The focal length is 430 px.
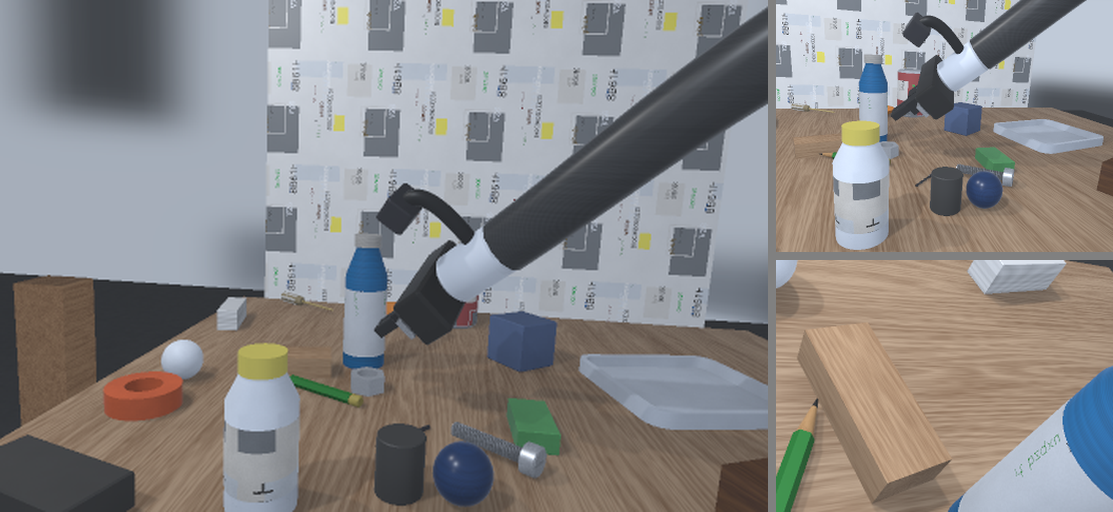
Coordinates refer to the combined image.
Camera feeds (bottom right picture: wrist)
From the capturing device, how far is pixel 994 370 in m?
0.294

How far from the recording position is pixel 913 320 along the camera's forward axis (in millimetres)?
289

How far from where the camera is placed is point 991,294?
1.155 ft

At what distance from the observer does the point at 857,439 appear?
19.0cm

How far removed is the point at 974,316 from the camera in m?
0.323

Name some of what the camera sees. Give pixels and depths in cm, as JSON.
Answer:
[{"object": "block", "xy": [871, 410], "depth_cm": 19.8}, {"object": "bottle", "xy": [1092, 469], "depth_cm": 13.1}]

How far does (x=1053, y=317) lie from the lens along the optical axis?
1.220ft

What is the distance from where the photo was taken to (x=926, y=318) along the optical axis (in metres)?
0.297
